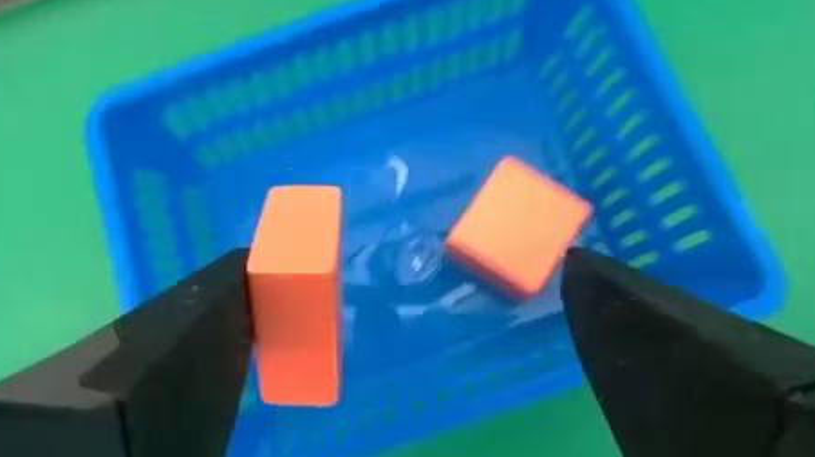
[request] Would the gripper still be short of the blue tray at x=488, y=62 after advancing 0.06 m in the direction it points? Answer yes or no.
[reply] Yes
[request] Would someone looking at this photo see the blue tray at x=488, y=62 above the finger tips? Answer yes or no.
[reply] Yes
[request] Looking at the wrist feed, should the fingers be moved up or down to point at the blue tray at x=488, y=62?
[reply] Up
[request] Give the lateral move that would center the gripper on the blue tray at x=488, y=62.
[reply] Right: 0.036 m
